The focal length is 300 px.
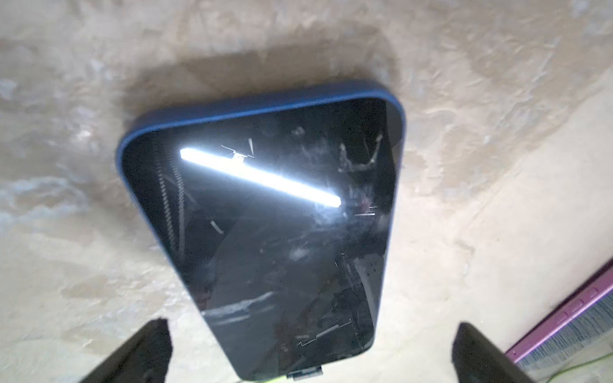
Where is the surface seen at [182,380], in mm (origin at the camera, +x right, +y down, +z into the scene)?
(-63, 89, 162)

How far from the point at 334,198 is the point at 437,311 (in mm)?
118

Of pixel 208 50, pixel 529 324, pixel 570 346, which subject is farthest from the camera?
pixel 570 346

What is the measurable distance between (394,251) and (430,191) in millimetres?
31

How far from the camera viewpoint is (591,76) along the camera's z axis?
8.6cm

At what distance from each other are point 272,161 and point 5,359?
0.135 meters

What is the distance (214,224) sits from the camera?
0.088 metres

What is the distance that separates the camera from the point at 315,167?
0.265ft

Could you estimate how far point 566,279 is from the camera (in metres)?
0.175

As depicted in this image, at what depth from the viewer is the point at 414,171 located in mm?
98

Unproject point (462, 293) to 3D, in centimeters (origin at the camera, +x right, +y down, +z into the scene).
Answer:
(8.4, 5.0, 16.0)

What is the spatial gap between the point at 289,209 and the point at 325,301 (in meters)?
0.051

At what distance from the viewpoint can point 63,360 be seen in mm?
131

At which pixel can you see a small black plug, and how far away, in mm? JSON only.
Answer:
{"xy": [307, 373], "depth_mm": 168}

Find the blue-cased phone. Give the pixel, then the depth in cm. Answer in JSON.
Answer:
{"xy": [263, 233], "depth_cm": 9.3}

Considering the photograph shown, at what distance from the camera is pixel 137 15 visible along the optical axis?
5.9cm

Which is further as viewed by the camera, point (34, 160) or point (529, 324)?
point (529, 324)

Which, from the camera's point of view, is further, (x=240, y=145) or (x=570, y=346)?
(x=570, y=346)

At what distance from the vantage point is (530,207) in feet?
0.404
